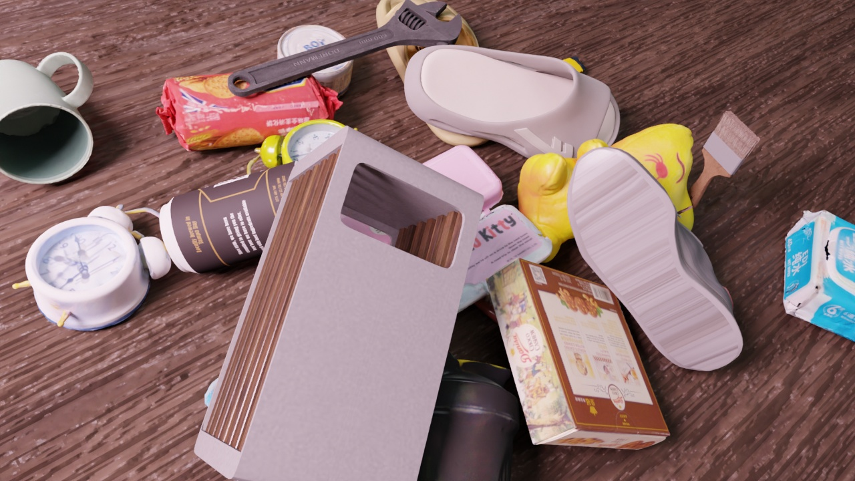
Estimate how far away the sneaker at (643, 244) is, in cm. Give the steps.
Edge pixels: (579, 158), (722, 367)
Physical size across the line of sight ~ 24.0 cm
Apparent size = sqrt((722 - 579)**2 + (367 - 158)**2) = 253 px
Focal length ~ 610 px
Distance = focal length * physical size / apparent size = 610 * 24.0 / 253 = 57.9 cm
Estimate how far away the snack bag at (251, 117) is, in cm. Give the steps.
Edge pixels: (156, 114), (342, 104)
Physical size across the line of sight ~ 18.9 cm
Apparent size = sqrt((342 - 156)**2 + (114 - 104)**2) = 186 px
Distance = focal length * physical size / apparent size = 610 * 18.9 / 186 = 62.0 cm
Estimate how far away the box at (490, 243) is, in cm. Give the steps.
Edge pixels: (446, 151), (539, 262)
Physical size across the line of sight ~ 13.6 cm
Apparent size = sqrt((539 - 446)**2 + (262 - 151)**2) = 145 px
Distance = focal length * physical size / apparent size = 610 * 13.6 / 145 = 57.2 cm
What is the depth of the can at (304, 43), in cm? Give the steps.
Edge pixels: (279, 38), (350, 81)
Physical size across the line of sight ~ 9.5 cm
Apparent size = sqrt((350 - 279)**2 + (81 - 38)**2) = 83 px
Distance = focal length * physical size / apparent size = 610 * 9.5 / 83 = 69.8 cm
